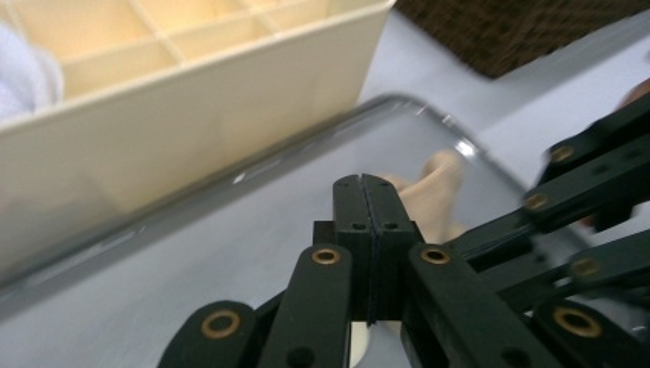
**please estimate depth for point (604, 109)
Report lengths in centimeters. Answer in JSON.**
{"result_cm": 26.5}

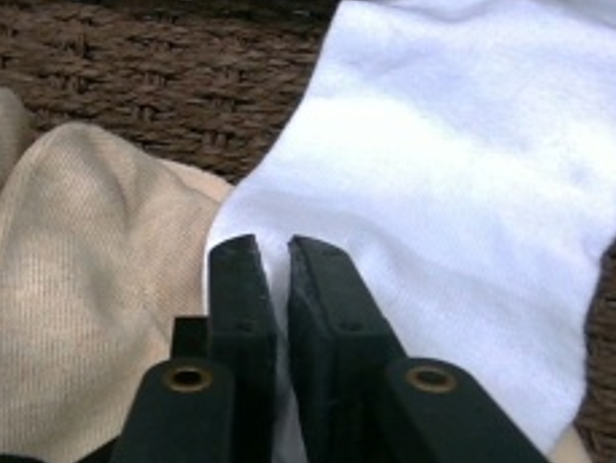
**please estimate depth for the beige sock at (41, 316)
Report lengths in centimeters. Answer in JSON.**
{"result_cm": 10.3}

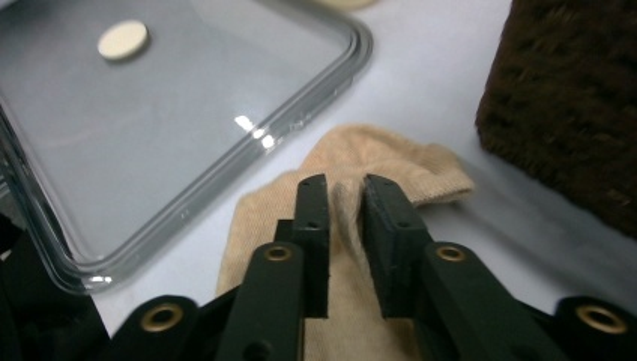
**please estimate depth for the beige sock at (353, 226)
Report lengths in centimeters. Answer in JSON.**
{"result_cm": 10.1}

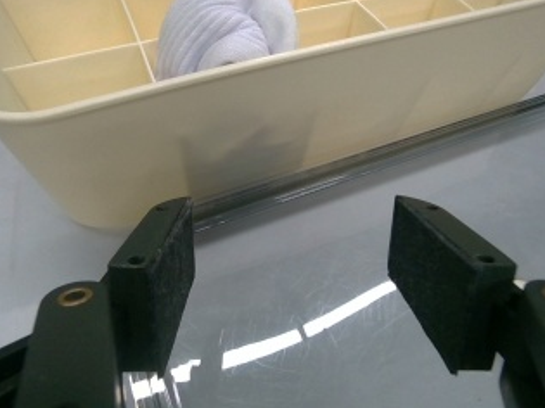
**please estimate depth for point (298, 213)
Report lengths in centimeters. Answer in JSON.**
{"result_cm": 18.0}

